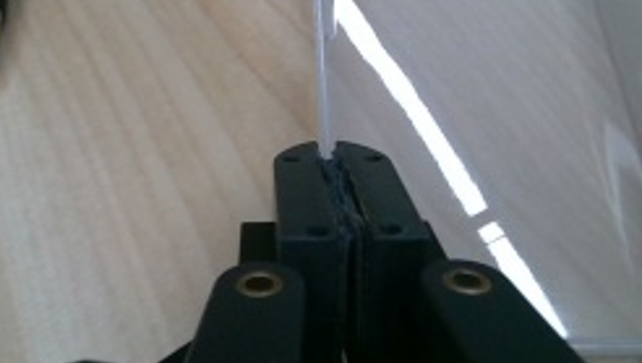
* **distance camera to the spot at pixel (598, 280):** 11 centimetres
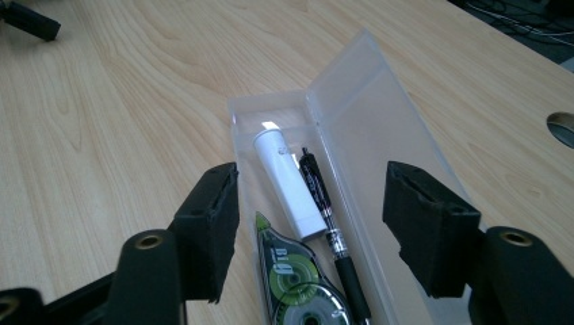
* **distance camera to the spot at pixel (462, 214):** 7 centimetres
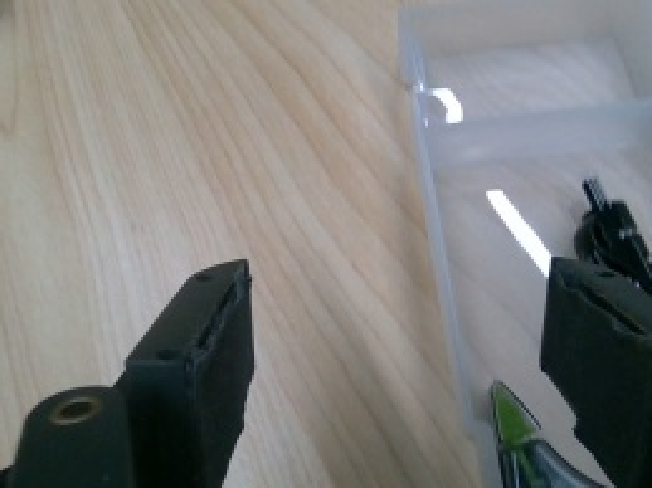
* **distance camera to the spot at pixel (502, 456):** 11 centimetres
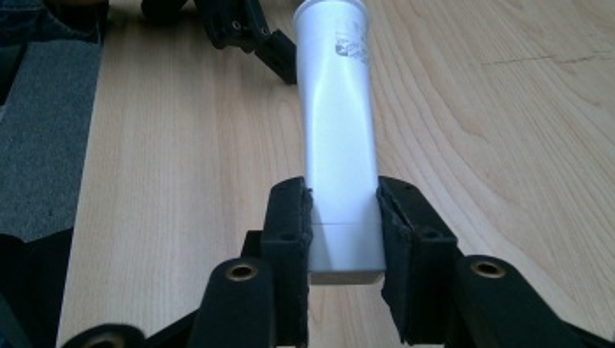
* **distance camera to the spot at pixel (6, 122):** 104 centimetres
